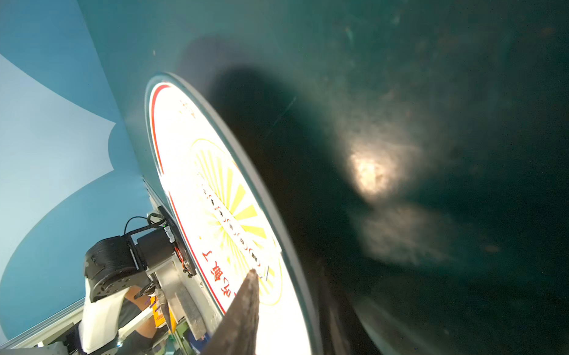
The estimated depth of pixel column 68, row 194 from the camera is 0.549 m.
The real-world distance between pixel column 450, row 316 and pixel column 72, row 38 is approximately 0.776 m.
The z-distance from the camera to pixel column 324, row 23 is 0.058 m.
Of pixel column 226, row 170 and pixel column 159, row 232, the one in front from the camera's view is pixel column 226, row 170.
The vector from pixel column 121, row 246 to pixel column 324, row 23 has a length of 0.484 m.
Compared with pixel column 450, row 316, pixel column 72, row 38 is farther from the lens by 0.405 m.
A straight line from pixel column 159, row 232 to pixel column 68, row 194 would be 0.343 m long.
